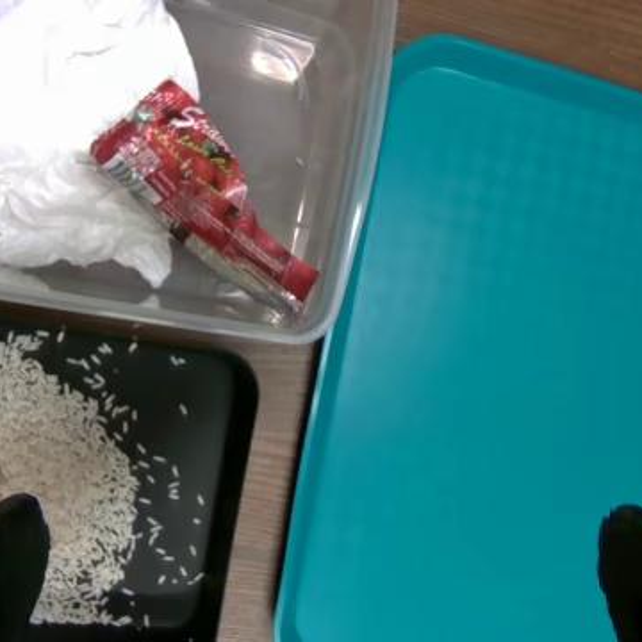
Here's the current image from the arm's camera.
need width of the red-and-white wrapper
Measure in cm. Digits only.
4.6
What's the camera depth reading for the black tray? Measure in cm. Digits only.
33.7
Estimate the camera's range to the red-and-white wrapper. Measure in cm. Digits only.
29.3
